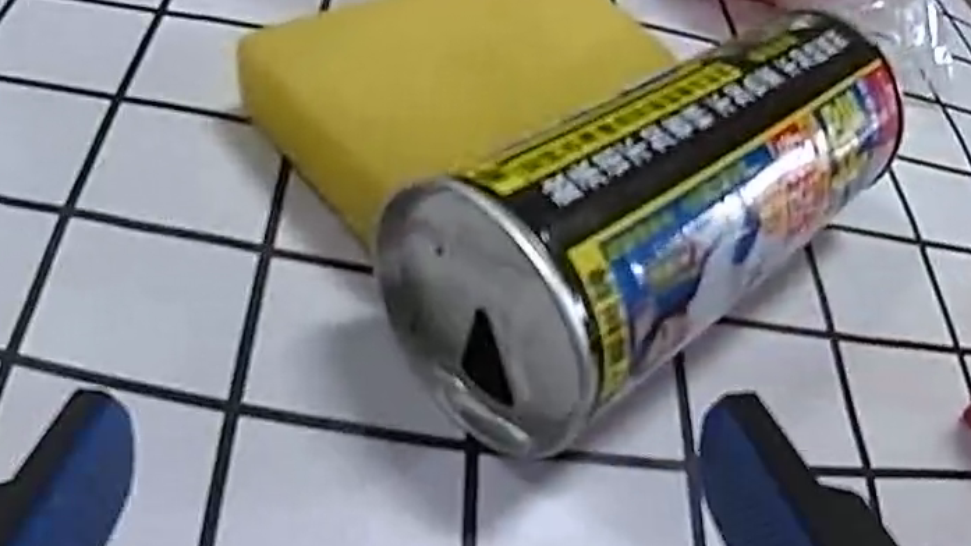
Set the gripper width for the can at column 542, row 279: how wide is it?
~4.5 centimeters

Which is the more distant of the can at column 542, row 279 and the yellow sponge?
The yellow sponge

